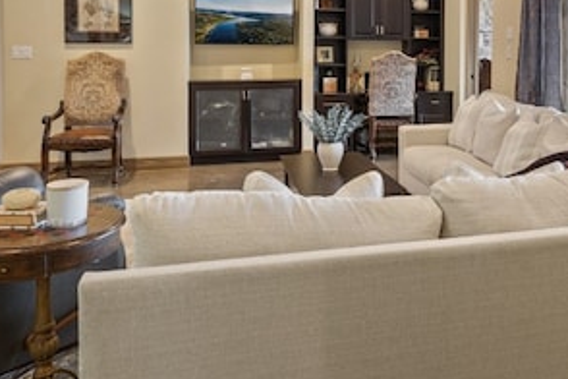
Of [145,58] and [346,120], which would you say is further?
[145,58]

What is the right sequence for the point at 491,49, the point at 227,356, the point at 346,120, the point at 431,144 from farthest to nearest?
the point at 491,49
the point at 431,144
the point at 346,120
the point at 227,356

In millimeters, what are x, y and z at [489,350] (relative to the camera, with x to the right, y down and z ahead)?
(506, 389, 1443)

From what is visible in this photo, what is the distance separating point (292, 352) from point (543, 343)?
0.63 metres

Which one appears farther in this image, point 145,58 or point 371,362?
point 145,58

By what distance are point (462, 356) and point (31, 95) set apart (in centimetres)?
571

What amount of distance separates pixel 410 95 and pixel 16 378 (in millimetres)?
4581

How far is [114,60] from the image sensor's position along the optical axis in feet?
20.0

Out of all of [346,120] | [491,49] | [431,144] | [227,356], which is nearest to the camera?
[227,356]

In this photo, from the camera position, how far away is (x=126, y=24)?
6100 millimetres

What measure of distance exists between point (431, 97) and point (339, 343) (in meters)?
5.55

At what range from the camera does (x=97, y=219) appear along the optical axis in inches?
80.5

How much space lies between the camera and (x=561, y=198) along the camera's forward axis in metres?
1.57

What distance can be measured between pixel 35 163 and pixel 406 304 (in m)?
5.66

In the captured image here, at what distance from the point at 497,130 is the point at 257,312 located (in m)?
3.09

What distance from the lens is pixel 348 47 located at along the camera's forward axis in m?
6.82

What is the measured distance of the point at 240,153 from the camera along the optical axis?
659 cm

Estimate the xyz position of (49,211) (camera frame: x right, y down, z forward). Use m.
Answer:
(-0.68, 0.05, 1.93)

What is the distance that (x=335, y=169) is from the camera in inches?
157

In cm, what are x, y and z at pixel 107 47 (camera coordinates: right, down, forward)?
(-174, -145, 614)

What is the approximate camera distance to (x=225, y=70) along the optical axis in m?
6.70

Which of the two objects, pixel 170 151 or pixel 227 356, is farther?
pixel 170 151

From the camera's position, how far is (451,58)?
6.61 metres
